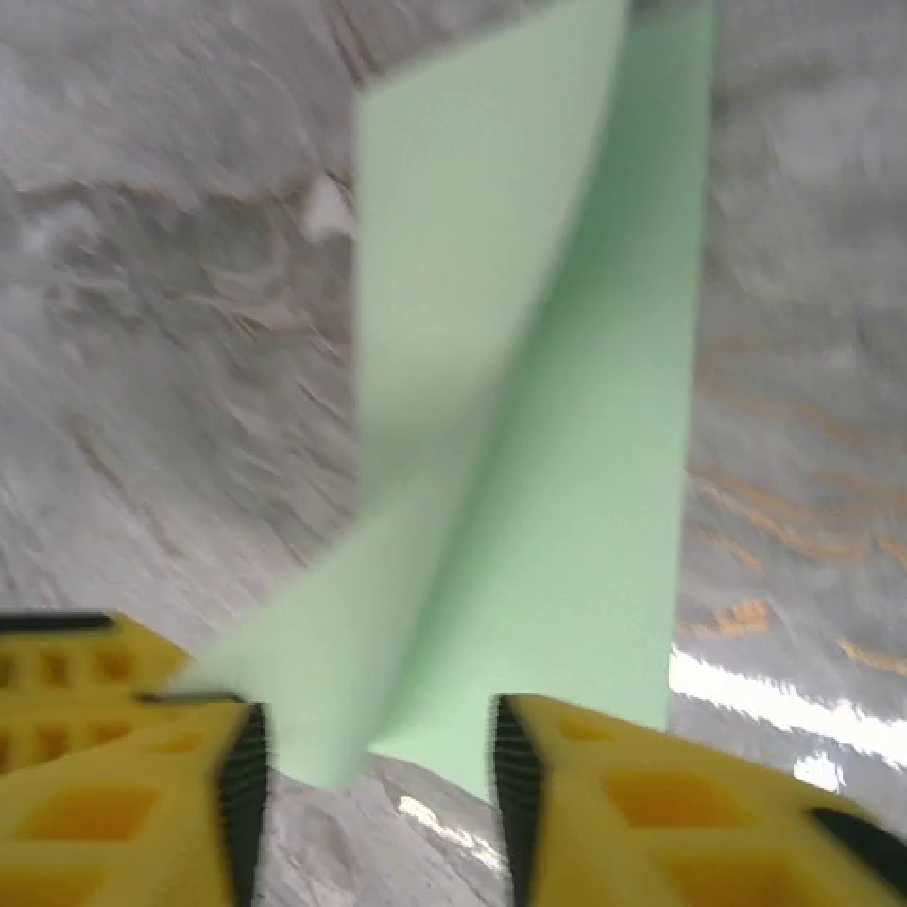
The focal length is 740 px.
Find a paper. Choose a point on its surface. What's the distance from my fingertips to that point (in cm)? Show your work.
Where the fingertips would meet: pixel (381, 733), depth ≈ 9.3 cm
Paper: pixel (507, 562), depth ≈ 18.6 cm
Forward = object depth − fingertip depth = 18.6 − 9.3 = 9.3 cm
Right of the fingertips ≈ 3.3 cm
Down from the fingertips ≈ -0.8 cm
Total distance = √(forward² + right² + down²) = √(9.3² + 3.3² + (-0.8)²) = 9.9 cm
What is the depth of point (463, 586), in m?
0.198
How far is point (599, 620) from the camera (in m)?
0.169
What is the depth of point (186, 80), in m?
0.256
